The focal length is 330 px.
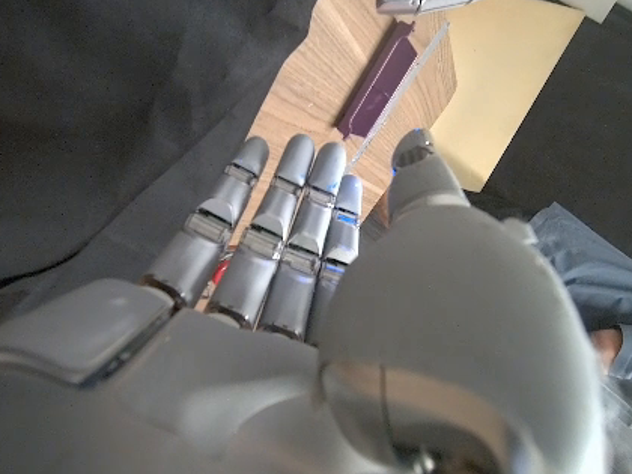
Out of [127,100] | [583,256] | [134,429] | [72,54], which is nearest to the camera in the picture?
[134,429]

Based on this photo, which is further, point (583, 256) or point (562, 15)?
point (562, 15)

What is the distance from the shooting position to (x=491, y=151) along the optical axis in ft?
5.370

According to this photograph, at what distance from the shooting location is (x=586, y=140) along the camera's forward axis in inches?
57.98

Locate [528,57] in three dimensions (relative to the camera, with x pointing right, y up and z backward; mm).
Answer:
(942, 730, -1545)

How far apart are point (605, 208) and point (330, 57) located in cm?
163.5

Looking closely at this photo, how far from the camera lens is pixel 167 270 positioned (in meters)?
0.091

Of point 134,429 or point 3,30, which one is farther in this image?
point 3,30

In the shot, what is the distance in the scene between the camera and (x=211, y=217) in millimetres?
107

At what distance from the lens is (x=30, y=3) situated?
5.69 inches

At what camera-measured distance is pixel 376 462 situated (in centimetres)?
5.4

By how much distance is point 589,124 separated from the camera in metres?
1.467

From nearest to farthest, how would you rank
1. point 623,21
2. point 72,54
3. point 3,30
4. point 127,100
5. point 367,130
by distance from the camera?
point 3,30 → point 72,54 → point 127,100 → point 367,130 → point 623,21

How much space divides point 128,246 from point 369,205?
488 millimetres

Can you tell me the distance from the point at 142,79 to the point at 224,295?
0.161m

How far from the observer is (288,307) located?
0.327 feet

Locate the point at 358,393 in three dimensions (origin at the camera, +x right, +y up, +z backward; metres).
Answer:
(0.007, -0.024, -0.055)

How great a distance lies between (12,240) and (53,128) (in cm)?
6.8

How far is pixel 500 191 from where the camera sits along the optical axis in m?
1.653

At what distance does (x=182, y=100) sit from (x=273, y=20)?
0.273 ft

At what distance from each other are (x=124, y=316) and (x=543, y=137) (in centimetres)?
188.0

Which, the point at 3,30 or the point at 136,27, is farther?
the point at 136,27

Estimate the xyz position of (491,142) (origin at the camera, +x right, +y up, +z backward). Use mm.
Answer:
(831, 413, -1634)
